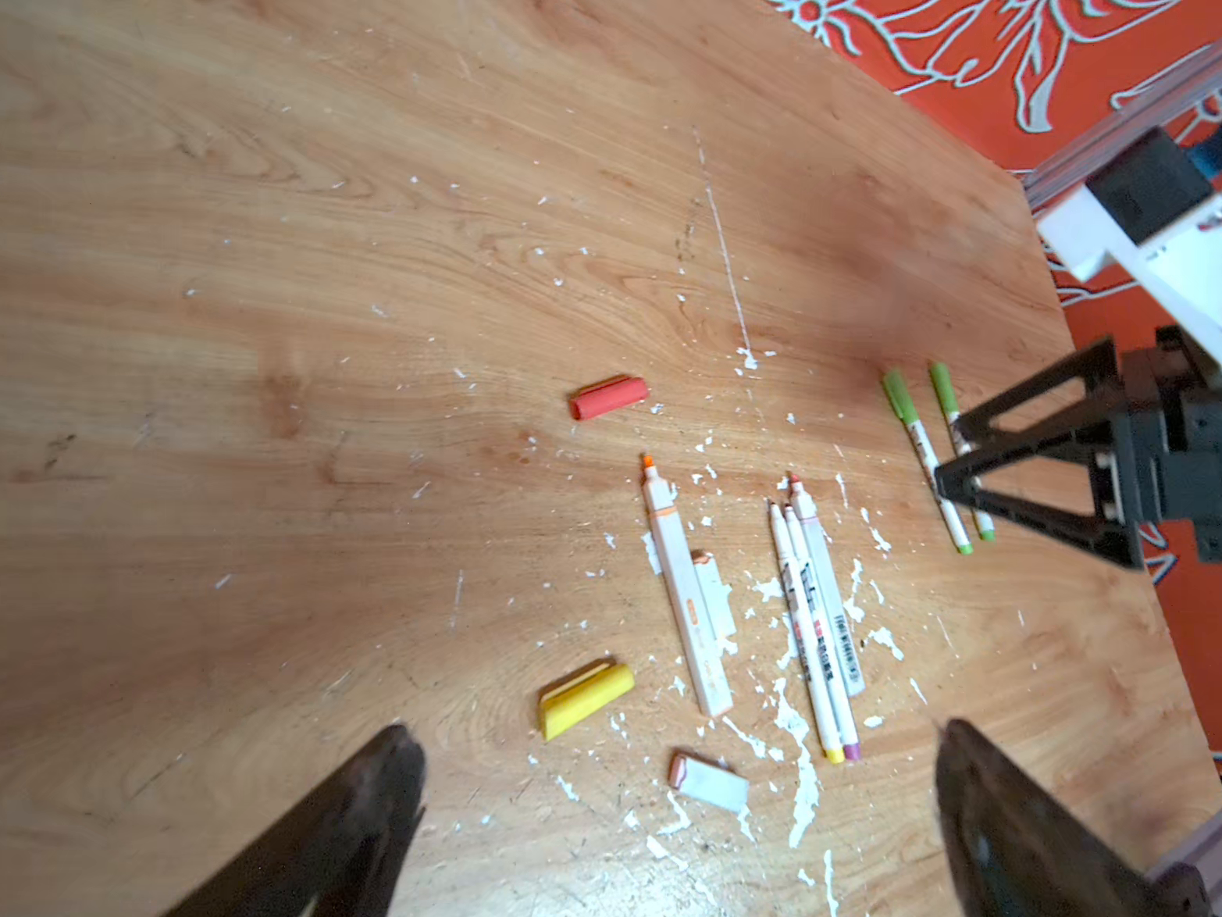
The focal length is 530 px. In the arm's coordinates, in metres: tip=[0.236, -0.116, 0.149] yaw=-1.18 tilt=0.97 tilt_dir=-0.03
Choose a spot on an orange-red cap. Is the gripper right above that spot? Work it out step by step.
Orange-red cap: at (608, 395)
Where the gripper would land: (480, 716)
Gap right in the image ≈ 0.044 m
Gap up in the image ≈ 0.135 m
Image right, in the arm's axes = (cos(yaw), sin(yaw)) = (cos(-1.18), sin(-1.18)) = (0.381, -0.925)
Image up, in the arm's axes = (-sin(yaw), cos(yaw)) = (0.925, 0.381)
Move = gap right · image right + gap up · image up = 0.044 · (0.381, -0.925) + 0.135 · (0.925, 0.381) = (0.142, 0.011) m
Goal = tip + move = (0.236, -0.116) + (0.142, 0.011) = (0.378, -0.105) m
Length of the move = √(0.142² + 0.011²) = 0.142 m
Lined up (within 0.02 m)? 0.142 ≥ 0.02, so no
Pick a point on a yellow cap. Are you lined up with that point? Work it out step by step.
Yellow cap: at (585, 699)
Where the gripper would land: (480, 716)
Gap right in the image ≈ 0.039 m
Gap up in the image ≈ 0.006 m
Image right, in the arm's axes = (cos(yaw), sin(yaw)) = (cos(-1.18), sin(-1.18)) = (0.381, -0.925)
Image up, in the arm's axes = (-sin(yaw), cos(yaw)) = (0.925, 0.381)
Move = gap right · image right + gap up · image up = 0.039 · (0.381, -0.925) + 0.006 · (0.925, 0.381) = (0.020, -0.034) m
Goal = tip + move = (0.236, -0.116) + (0.020, -0.034) = (0.256, -0.150) m
Length of the move = √(0.020² + (-0.034)²) = 0.039 m
Lined up (within 0.02 m)? 0.039 ≥ 0.02, so no
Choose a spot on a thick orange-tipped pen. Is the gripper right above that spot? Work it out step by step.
Thick orange-tipped pen: at (687, 591)
Where the gripper would land: (480, 716)
Gap right in the image ≈ 0.090 m
Gap up in the image ≈ 0.048 m
Image right, in the arm's axes = (cos(yaw), sin(yaw)) = (cos(-1.18), sin(-1.18)) = (0.381, -0.925)
Image up, in the arm's axes = (-sin(yaw), cos(yaw)) = (0.925, 0.381)
Move = gap right · image right + gap up · image up = 0.090 · (0.381, -0.925) + 0.048 · (0.925, 0.381) = (0.079, -0.065) m
Goal = tip + move = (0.236, -0.116) + (0.079, -0.065) = (0.315, -0.181) m
Length of the move = √(0.079² + (-0.065)²) = 0.102 m
Lined up (within 0.02 m)? 0.102 ≥ 0.02, so no
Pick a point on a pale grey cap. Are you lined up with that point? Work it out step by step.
Pale grey cap: at (710, 781)
Where the gripper would land: (480, 716)
Gap right in the image ≈ 0.101 m
Gap up in the image ≈ -0.028 m
Image right, in the arm's axes = (cos(yaw), sin(yaw)) = (cos(-1.18), sin(-1.18)) = (0.381, -0.925)
Image up, in the arm's axes = (-sin(yaw), cos(yaw)) = (0.925, 0.381)
Move = gap right · image right + gap up · image up = 0.101 · (0.381, -0.925) + (-0.028) · (0.925, 0.381) = (0.013, -0.104) m
Goal = tip + move = (0.236, -0.116) + (0.013, -0.104) = (0.249, -0.220) m
Length of the move = √(0.013² + (-0.104)²) = 0.105 m
Lined up (within 0.02 m)? 0.105 ≥ 0.02, so no
